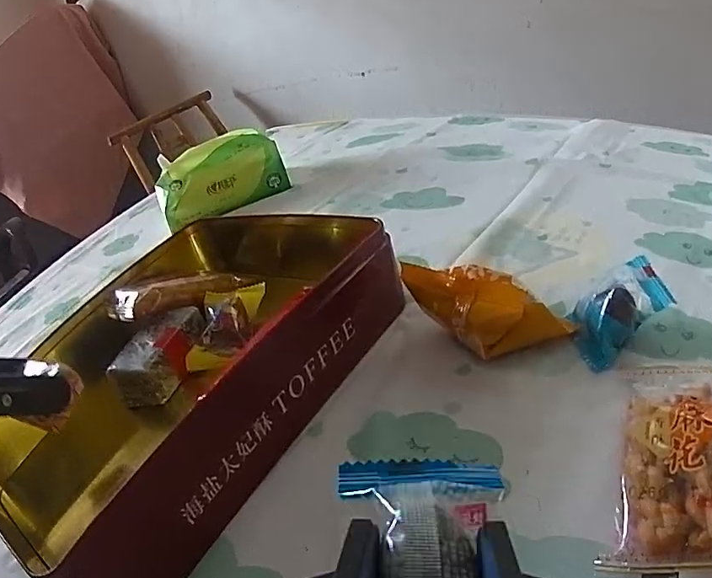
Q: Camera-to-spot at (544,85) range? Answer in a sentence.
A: From where the picture was taken, the spot at (544,85) is about 115.3 centimeters away.
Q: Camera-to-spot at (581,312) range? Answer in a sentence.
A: From where the picture was taken, the spot at (581,312) is about 22.9 centimeters away.
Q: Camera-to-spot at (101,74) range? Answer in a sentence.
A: From where the picture was taken, the spot at (101,74) is about 207.4 centimeters away.
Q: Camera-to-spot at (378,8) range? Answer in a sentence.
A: From where the picture was taken, the spot at (378,8) is about 131.3 centimeters away.
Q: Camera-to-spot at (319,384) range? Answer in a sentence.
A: From where the picture was taken, the spot at (319,384) is about 23.6 centimeters away.
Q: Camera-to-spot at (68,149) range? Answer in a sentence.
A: From where the picture was taken, the spot at (68,149) is about 201.5 centimeters away.
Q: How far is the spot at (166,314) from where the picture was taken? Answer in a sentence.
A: The range from the camera to the spot at (166,314) is 30.7 centimeters.
